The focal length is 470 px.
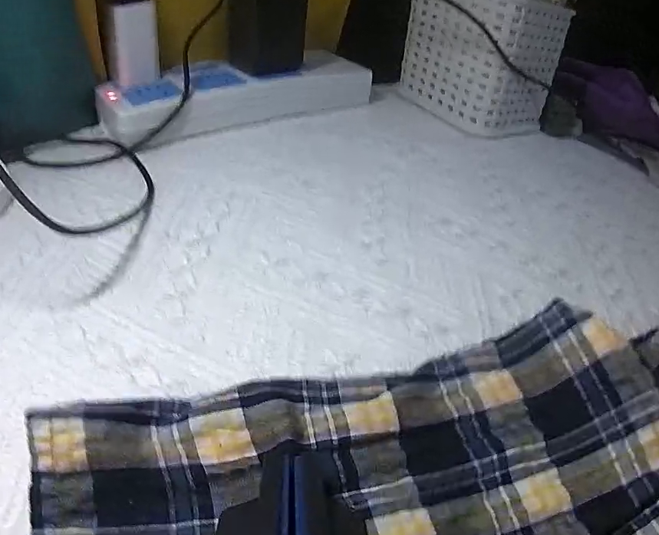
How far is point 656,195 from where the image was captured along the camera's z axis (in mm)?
328

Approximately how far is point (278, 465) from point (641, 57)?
76.7cm

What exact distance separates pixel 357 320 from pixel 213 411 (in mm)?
65

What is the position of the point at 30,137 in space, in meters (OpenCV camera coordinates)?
(-0.179, -0.088, 0.239)

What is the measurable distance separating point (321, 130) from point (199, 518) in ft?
0.794

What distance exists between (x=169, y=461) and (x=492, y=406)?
101mm

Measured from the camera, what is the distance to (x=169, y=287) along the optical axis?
0.563 feet

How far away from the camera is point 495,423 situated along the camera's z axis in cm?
13.7

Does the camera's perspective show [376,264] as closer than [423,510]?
No

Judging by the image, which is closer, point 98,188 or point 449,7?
point 98,188

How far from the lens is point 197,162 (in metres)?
0.245

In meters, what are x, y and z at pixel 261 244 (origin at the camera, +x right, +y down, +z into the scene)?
(-0.028, -0.010, 0.198)

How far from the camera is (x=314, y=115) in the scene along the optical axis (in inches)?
12.19

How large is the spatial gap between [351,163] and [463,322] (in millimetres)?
122

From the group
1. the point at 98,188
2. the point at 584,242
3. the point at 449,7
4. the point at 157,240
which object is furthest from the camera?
the point at 449,7

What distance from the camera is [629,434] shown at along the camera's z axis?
124mm

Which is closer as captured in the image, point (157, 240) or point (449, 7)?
point (157, 240)

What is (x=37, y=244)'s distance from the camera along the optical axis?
0.590 ft

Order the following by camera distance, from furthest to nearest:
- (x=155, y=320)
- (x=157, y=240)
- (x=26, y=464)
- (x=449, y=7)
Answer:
(x=449, y=7), (x=157, y=240), (x=155, y=320), (x=26, y=464)

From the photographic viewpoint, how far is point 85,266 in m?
0.173

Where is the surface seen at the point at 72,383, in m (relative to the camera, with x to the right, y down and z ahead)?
(-0.083, 0.035, 0.132)

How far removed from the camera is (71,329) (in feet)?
0.486

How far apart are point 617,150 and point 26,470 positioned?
46.6 cm
